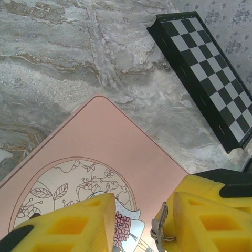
Which of the key at (160, 229) and point (82, 221) is at the greater distance from the camera?
Answer: The key at (160, 229).
Looking at this photo, would you say point (54, 200) is nearer to the camera than point (154, 28)?
Answer: Yes.
Depth reading at point (162, 199)? Report lengths in centimetres.
Answer: About 23.9 cm.
What's the distance to point (170, 17) from the camera position? Report lengths in centimetres.
Answer: About 47.8 cm.
Which object has the greater depth, point (27, 35) or point (57, 191)?
Answer: Point (27, 35).
